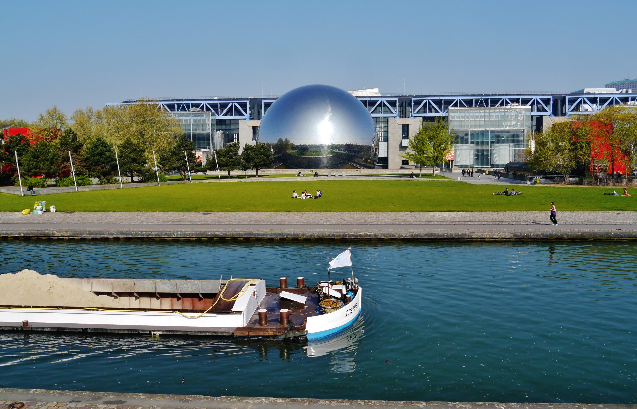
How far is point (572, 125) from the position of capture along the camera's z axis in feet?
250

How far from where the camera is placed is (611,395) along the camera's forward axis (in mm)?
11516

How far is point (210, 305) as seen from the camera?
17203 millimetres

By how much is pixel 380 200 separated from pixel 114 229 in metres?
25.2

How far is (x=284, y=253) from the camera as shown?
27156 millimetres

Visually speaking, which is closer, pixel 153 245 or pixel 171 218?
pixel 153 245

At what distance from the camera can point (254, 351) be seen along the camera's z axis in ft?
48.2

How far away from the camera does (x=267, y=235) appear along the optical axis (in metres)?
30.6

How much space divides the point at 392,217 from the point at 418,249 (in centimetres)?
852

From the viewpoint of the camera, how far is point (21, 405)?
31.7ft

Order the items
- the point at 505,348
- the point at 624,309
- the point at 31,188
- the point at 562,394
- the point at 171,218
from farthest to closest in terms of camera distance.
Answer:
the point at 31,188 → the point at 171,218 → the point at 624,309 → the point at 505,348 → the point at 562,394

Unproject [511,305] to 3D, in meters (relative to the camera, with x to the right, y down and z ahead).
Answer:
(7.17, 3.75, 18.28)

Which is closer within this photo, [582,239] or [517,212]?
[582,239]

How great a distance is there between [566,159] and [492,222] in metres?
46.2

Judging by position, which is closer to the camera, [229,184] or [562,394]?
[562,394]

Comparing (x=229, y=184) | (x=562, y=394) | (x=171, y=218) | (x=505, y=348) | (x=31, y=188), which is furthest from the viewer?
(x=229, y=184)

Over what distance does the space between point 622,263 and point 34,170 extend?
68.9 meters

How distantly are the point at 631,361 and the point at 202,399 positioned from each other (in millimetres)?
11437

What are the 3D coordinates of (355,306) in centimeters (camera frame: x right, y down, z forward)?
(127, 350, 1684)

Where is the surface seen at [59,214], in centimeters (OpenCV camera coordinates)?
(-2149, 83, 4075)

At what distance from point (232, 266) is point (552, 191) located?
46301 millimetres

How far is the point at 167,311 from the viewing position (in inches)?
656

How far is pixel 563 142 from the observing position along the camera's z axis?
73.2 meters
